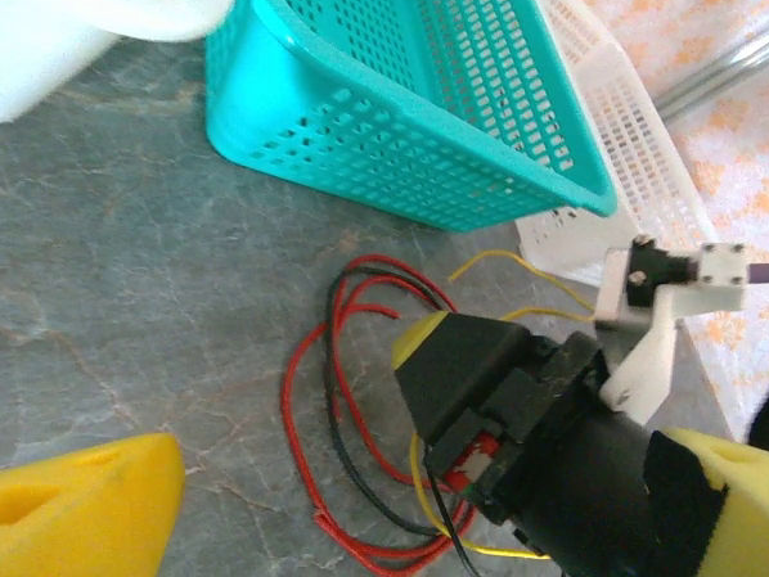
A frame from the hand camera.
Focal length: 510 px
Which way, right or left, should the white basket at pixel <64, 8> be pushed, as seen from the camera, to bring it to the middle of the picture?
Right.

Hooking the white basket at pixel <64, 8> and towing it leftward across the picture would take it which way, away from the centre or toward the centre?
Away from the centre.

